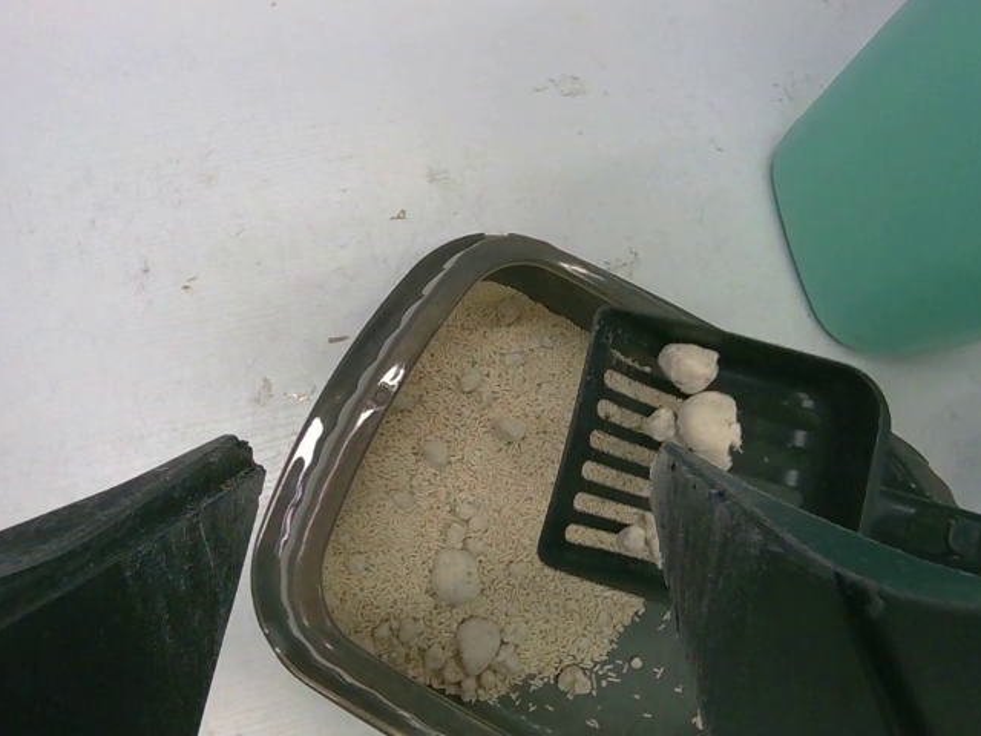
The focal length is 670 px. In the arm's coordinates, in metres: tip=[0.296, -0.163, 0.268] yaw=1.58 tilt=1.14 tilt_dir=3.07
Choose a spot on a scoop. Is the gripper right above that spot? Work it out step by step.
Scoop: at (807, 437)
Spot straight below the gripper: (401, 507)
Offset right in the picture ≈ 0.142 m
Offset up in the picture ≈ 0.019 m
Picture right, in the arm's axes = (cos(yaw), sin(yaw)) = (cos(1.58), sin(1.58)) = (-0.009, 1.000)
Picture up, in the arm's axes = (-sin(yaw), cos(yaw)) = (-1.000, -0.009)
Move = offset right × picture right + offset up × picture up = 0.142 × (-0.009, 1.000) + 0.019 × (-1.000, -0.009) = (-0.020, 0.142) m
Target = tip + move = (0.296, -0.163) + (-0.020, 0.142) = (0.276, -0.021) m
Length of the move = √((-0.020)² + 0.142²) = 0.143 m
Lined up (within 0.02 m)? 0.143 ≥ 0.02, so no
